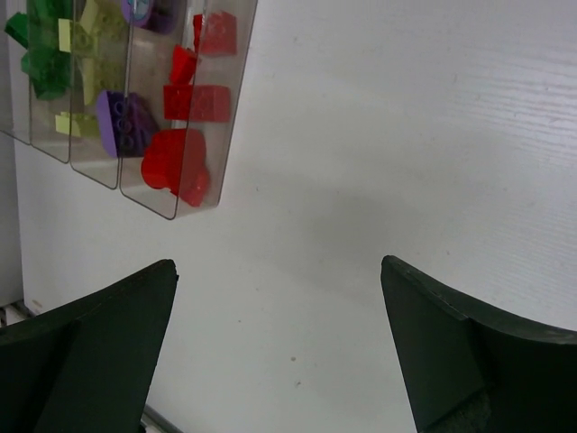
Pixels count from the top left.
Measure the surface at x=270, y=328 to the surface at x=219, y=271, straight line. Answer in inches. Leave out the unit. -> 3.2
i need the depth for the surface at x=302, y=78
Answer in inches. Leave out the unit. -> 11.5
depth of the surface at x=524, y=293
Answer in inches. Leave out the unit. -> 9.6
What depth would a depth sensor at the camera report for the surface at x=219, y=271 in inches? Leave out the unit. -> 15.1
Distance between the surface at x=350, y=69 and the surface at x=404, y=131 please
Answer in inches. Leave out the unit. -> 2.5
